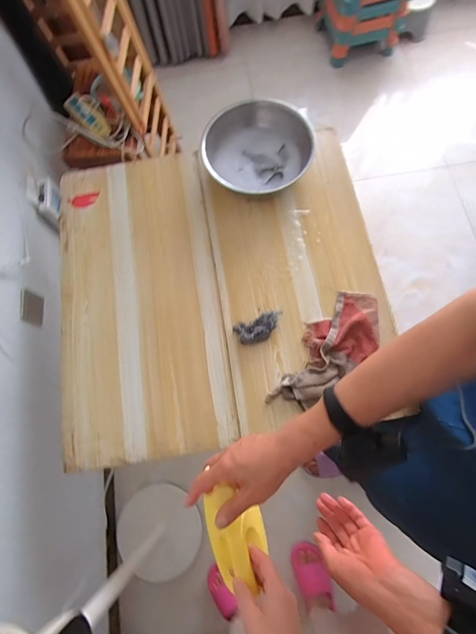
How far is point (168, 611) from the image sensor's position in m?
1.056

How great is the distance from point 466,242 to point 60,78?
5.327 ft

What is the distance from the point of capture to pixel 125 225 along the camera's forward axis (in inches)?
33.92

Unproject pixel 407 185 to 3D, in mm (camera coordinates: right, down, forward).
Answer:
(723, -562, 1415)

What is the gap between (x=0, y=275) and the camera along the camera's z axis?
0.818m

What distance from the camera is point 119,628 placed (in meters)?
1.059

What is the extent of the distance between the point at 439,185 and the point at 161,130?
1188 millimetres

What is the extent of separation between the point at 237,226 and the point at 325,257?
0.239m

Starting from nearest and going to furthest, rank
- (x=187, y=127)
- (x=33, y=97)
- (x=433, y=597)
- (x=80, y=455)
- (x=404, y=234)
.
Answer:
1. (x=433, y=597)
2. (x=80, y=455)
3. (x=33, y=97)
4. (x=404, y=234)
5. (x=187, y=127)

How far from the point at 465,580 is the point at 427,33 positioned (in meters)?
2.352

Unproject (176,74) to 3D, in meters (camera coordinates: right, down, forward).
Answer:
(-0.311, -1.233, 1.687)

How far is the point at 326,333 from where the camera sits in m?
0.759

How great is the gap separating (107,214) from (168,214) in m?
0.165

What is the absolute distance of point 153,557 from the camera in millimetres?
1090

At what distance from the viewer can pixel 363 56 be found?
66.22 inches

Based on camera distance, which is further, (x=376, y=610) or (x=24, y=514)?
(x=24, y=514)

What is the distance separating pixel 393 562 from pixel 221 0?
2155mm

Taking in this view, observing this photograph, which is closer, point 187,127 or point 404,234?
point 404,234

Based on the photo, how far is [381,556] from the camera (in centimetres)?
39.3

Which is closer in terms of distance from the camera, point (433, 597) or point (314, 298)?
point (433, 597)

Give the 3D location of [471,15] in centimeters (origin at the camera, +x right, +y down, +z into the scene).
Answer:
(125.4, -161.9, 178.5)

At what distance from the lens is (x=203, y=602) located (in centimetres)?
107.4

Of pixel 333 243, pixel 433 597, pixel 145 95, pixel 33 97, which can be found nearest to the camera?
pixel 433 597
